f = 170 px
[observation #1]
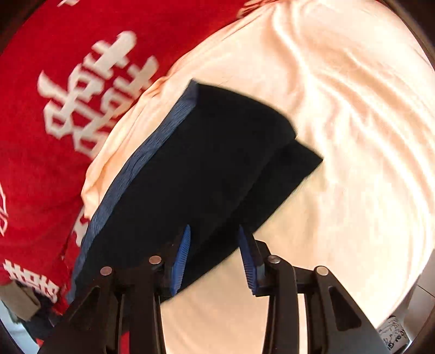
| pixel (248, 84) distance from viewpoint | 18.6 centimeters |
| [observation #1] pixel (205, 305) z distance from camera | 14.7 centimeters |
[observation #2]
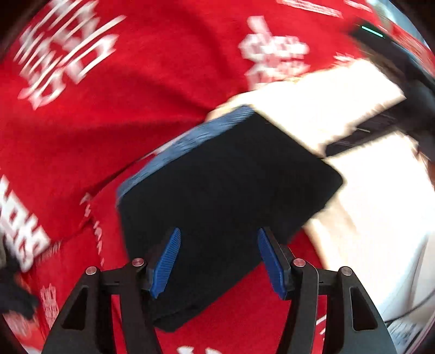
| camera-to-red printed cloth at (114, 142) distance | 25.4 centimeters |
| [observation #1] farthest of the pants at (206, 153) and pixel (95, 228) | pixel (95, 228) |
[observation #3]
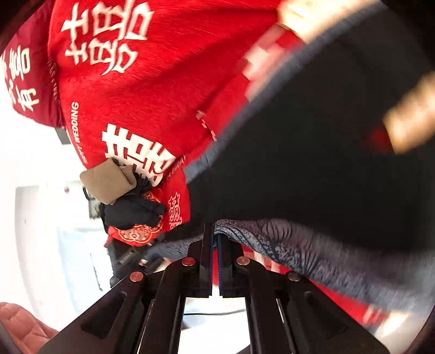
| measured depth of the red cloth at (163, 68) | 29.6 centimeters |
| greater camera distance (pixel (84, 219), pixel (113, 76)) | pixel (84, 219) |
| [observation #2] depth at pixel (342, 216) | 20.4 centimeters |
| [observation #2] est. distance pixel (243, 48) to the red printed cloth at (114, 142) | 29.8 centimeters |
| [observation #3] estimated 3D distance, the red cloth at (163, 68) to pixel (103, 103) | 24.8 centimeters |
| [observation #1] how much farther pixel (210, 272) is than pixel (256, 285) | 8.7 centimeters |
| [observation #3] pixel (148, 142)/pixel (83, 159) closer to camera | pixel (148, 142) |
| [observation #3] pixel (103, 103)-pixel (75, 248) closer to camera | pixel (103, 103) |
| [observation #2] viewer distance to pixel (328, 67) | 35.5 centimeters |
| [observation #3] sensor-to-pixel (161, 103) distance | 40.8 centimeters |
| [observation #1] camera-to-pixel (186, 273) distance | 15.9 centimeters |
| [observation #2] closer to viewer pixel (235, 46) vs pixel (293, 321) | pixel (293, 321) |
